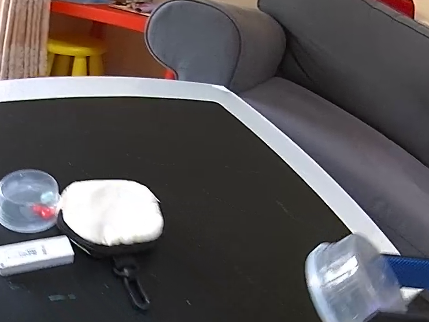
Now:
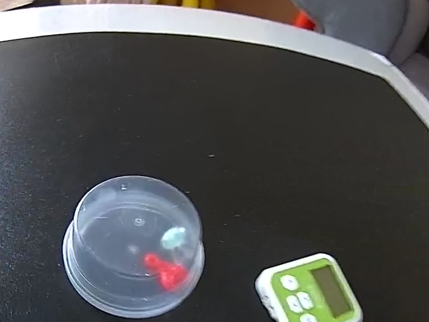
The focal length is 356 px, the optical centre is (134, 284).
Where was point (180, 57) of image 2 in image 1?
[56, 113]
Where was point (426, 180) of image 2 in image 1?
[232, 160]
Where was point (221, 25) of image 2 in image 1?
[87, 87]
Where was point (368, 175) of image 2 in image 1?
[176, 162]
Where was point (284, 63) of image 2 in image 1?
[128, 107]
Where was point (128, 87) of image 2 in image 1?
[24, 135]
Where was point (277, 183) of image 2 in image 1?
[109, 173]
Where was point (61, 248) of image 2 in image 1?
out of view
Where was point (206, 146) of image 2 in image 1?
[67, 160]
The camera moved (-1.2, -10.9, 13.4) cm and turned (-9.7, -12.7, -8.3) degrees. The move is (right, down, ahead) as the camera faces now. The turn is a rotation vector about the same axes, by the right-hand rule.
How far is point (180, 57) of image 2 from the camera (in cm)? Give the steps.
In image 1: (56, 113)
Lens distortion: too large to triangulate
Estimated depth ≈ 24.9 cm
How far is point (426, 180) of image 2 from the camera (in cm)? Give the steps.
In image 1: (232, 160)
Lens distortion: too large to triangulate
Estimated depth ≈ 21.8 cm
